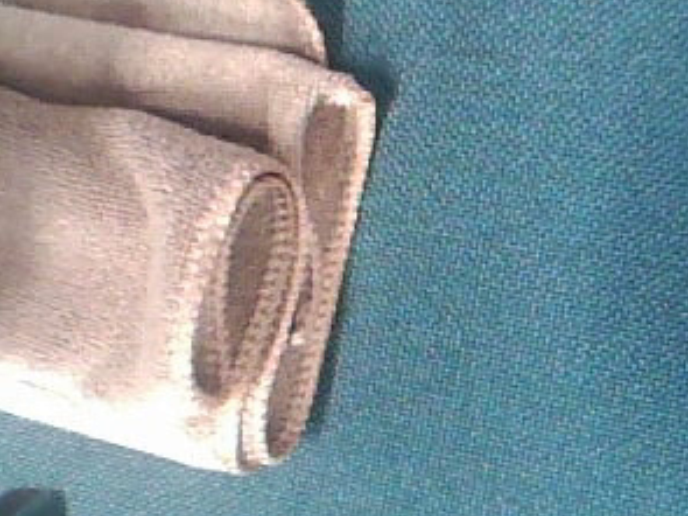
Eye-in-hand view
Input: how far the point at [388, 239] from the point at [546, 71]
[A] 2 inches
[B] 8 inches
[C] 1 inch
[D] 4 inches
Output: A
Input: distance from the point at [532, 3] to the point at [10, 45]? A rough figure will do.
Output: 4 inches
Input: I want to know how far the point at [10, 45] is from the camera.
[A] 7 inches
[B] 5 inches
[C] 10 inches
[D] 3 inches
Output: C
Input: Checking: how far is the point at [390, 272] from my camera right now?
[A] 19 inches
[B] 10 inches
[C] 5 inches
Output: B
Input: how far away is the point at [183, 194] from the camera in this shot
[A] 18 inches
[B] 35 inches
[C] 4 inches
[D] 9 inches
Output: D
